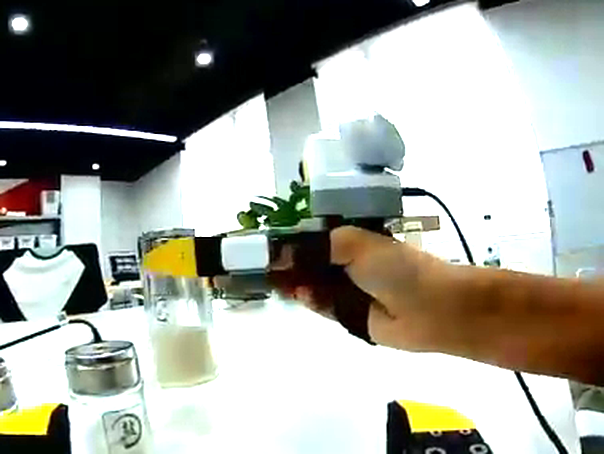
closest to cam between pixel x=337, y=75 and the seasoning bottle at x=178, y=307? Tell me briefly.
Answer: Looks like the seasoning bottle at x=178, y=307.
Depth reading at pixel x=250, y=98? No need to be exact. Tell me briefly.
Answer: Depth: 12ft.
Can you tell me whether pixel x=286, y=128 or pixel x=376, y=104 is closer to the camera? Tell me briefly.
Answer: Pixel x=376, y=104 sits closer.
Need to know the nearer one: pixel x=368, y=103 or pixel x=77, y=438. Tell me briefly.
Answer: Pixel x=77, y=438 is nearer the lens.
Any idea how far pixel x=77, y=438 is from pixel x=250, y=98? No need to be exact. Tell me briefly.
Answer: Roughly 12ft.
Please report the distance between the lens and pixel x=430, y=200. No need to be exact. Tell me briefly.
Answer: Somewhere near 8ft.
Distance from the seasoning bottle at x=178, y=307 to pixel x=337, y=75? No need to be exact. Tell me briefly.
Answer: That's roughly 10ft.
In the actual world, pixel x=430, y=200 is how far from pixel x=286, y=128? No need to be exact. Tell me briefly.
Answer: Best guess: 5ft.
